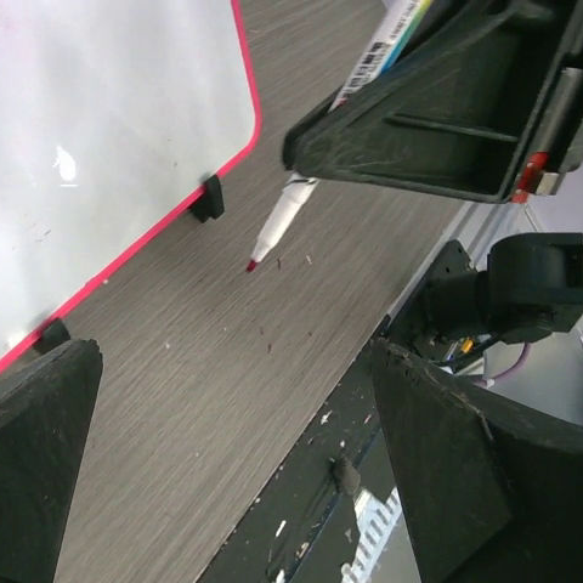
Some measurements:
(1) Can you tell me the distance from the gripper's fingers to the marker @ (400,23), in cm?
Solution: roughly 12.4 cm
